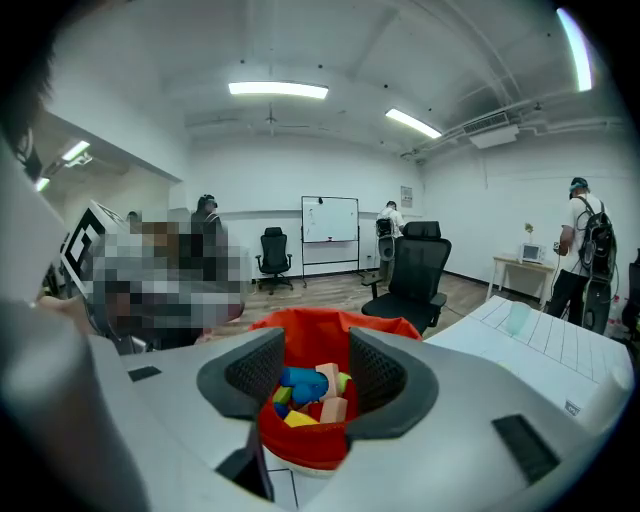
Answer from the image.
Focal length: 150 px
### Quick check: width of the whiteboard located at (332, 221)?
1.17 m.

